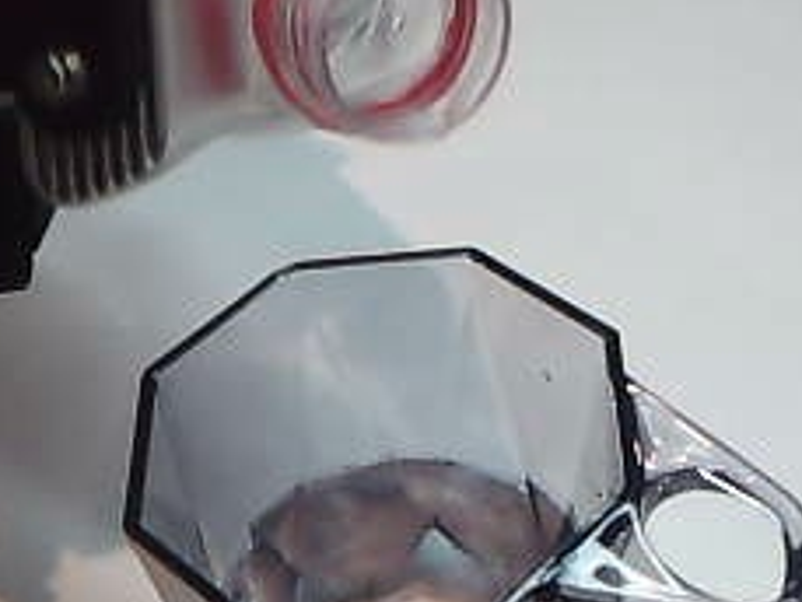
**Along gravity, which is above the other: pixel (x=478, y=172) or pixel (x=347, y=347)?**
Pixel (x=347, y=347).

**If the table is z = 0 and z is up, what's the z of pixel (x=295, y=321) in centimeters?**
9.7 centimetres.

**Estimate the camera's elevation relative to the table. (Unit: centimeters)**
28.7 centimetres.

